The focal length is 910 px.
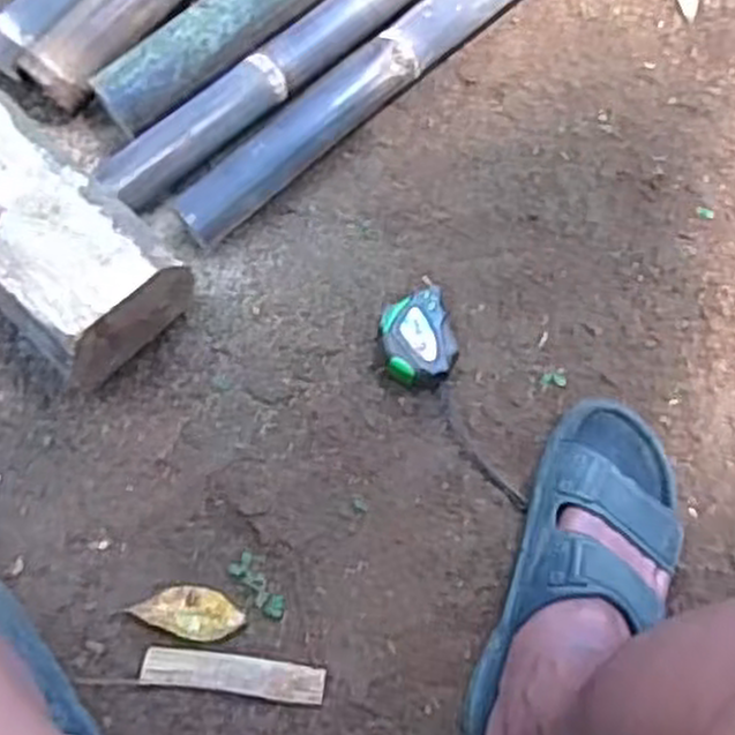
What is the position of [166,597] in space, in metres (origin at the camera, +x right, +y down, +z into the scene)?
(-0.163, 0.180, 0.788)

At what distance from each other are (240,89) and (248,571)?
435mm

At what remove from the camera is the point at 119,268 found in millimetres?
715

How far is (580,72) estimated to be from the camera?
2.926 feet

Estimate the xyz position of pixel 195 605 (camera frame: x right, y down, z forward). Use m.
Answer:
(-0.140, 0.186, 0.788)

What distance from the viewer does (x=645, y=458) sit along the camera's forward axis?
30.14 inches

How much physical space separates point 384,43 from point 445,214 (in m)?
0.177

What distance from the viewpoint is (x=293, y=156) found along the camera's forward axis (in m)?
0.825

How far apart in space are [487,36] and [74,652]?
684mm

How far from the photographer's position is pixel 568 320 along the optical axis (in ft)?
2.727

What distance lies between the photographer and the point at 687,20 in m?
0.901

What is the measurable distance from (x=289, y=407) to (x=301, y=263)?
0.447 ft

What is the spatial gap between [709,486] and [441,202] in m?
0.346

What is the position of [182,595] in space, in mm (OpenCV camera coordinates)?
(-150, 179, 789)

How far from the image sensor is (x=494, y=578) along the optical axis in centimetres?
77.4

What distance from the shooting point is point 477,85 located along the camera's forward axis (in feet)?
2.935

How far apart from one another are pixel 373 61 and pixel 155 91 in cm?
21.0

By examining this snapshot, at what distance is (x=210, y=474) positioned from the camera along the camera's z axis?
2.669ft
